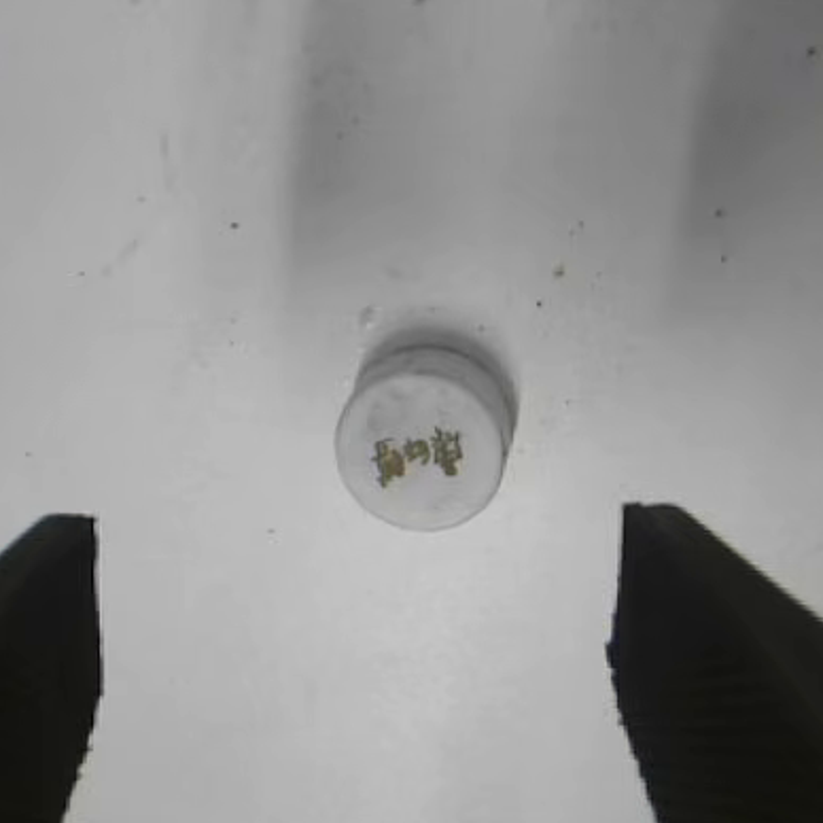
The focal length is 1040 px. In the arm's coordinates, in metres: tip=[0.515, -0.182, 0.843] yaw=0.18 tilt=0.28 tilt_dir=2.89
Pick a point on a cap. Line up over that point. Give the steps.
Cap: at (423, 446)
Going straight down, the gripper lands at: (437, 426)
Error right in the image ≈ -0.002 m
Error up in the image ≈ -0.004 m
Image right, in the arm's axes = (cos(yaw), sin(yaw)) = (cos(0.18), sin(0.18)) = (0.984, 0.179)
Image up, in the arm's axes = (-sin(yaw), cos(yaw)) = (-0.179, 0.984)
Move = error right × image right + error up × image up = -0.002 × (0.984, 0.179) + (-0.004) × (-0.179, 0.984) = (-0.001, -0.004) m
New position = tip + move = (0.515, -0.182) + (-0.001, -0.004) = (0.514, -0.186) m
Length of the move = √((-0.001)² + (-0.004)²) = 0.004 m
Lined up before the move (within 0.02 m)? 0.004 < 0.02, so yes
